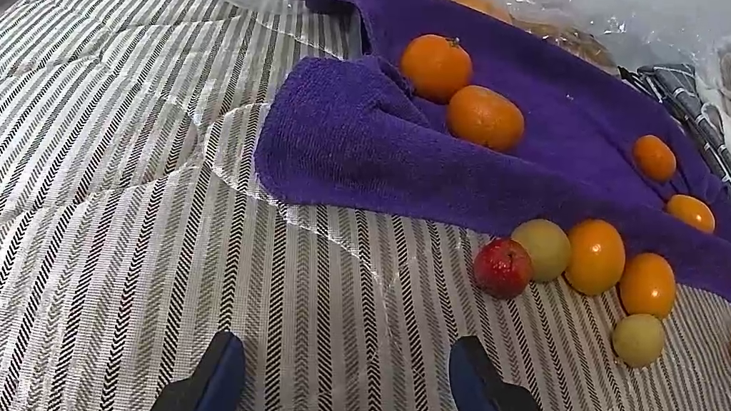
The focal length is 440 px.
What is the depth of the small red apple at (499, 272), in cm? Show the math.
True size ≈ 2.3 cm
Opposite edges: (483, 291), (522, 246)
Size in the image = sqrt((522 - 483)^2 + (291 - 246)^2) = 60 px
Distance = focal length * true size / size in the image = 440 * 2.3 / 60 = 16.9 cm
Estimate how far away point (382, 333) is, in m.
0.14
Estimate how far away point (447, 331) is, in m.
0.15
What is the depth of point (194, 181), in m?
0.16
